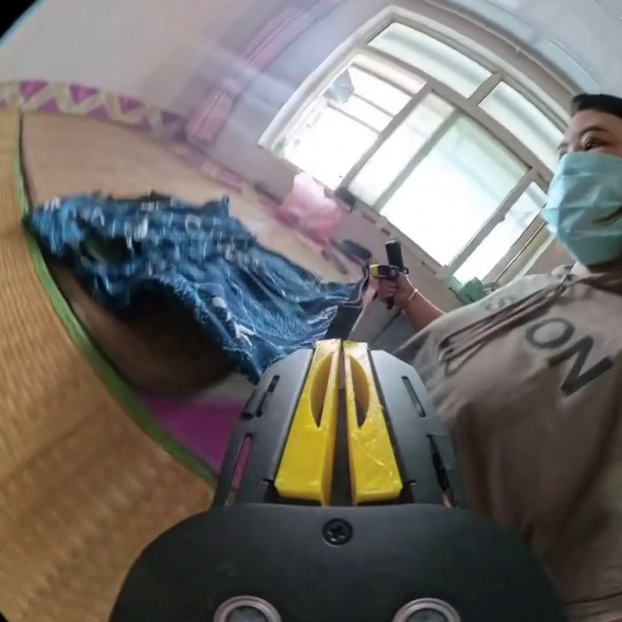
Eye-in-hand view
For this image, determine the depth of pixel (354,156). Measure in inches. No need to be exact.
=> ~86 inches
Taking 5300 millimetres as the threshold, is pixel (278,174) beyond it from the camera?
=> no
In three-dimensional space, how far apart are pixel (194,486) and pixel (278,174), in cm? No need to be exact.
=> ~249 centimetres
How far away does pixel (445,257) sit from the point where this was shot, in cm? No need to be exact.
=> ~218 centimetres
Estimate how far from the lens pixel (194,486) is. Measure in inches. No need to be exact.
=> ~8 inches
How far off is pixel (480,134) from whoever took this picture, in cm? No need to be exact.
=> ~174 centimetres
